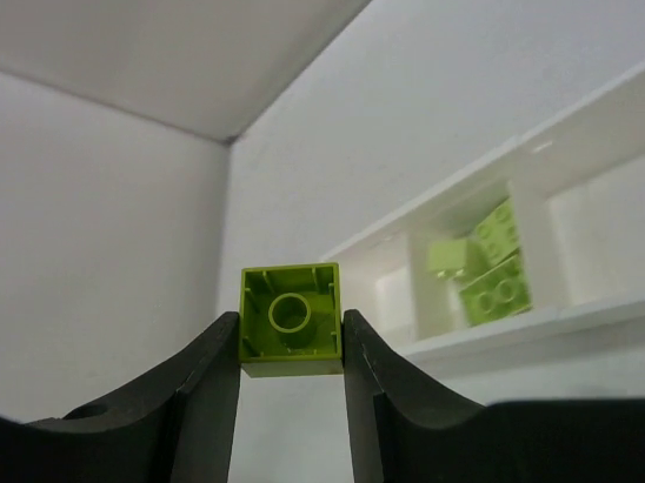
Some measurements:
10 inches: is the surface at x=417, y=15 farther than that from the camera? yes
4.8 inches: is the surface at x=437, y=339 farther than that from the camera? yes
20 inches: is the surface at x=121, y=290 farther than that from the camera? yes
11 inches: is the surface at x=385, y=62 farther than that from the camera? yes
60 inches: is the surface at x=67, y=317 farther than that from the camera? no
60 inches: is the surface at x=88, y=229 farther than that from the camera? no
